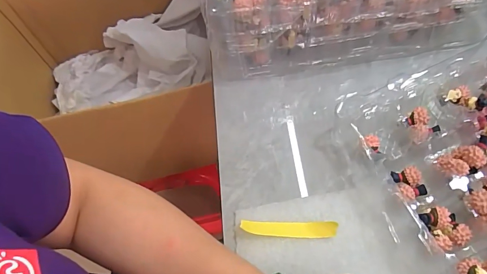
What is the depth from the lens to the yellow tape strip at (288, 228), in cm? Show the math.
Edges: (240, 229), (337, 230)
Actual size across the view ≈ 9.4 cm
Size in the image = √((337 − 240)² + (230 − 229)²) = 97 px
Focal length ≈ 340 px
Depth = focal length × actual size ÷ size in the image = 340 × 9.4 ÷ 97 = 32.9 cm
